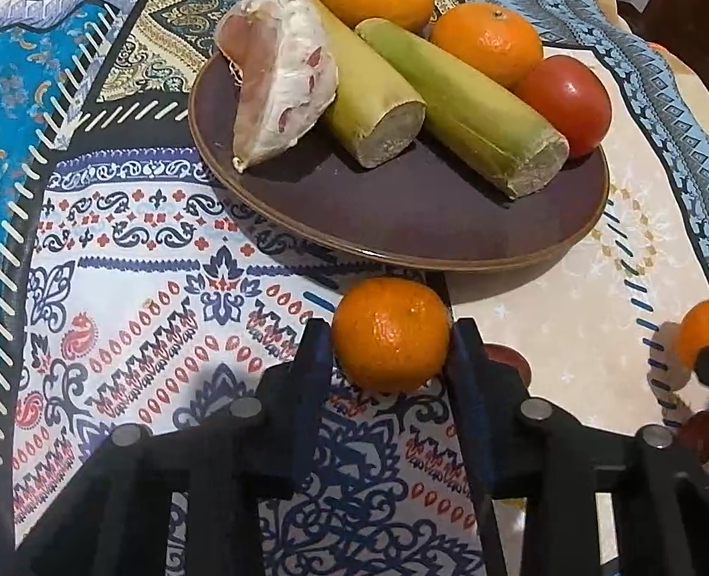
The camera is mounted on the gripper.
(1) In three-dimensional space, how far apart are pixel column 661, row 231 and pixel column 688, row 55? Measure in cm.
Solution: 193.4 cm
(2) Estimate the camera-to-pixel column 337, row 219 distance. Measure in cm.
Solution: 13.4 cm
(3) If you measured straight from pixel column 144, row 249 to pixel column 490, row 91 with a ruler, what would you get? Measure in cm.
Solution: 14.6 cm
